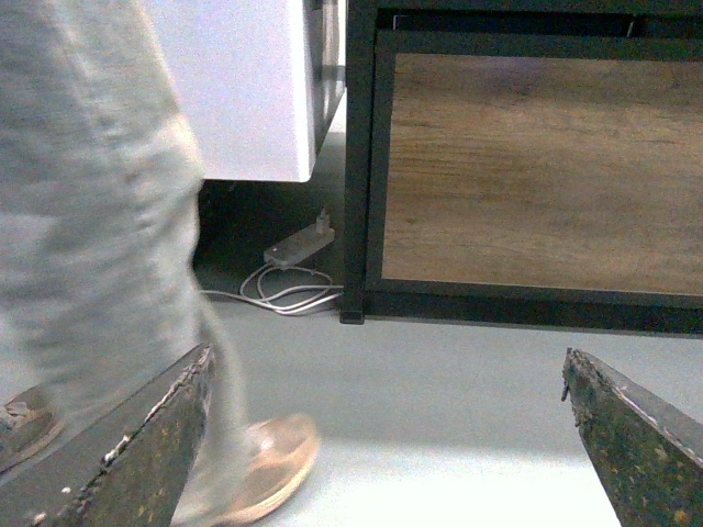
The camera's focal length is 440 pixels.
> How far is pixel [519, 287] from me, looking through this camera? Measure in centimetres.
Approximately 83.0 centimetres.
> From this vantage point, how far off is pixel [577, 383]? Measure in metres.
Approximately 0.094 metres.
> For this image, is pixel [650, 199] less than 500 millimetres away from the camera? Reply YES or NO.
NO.
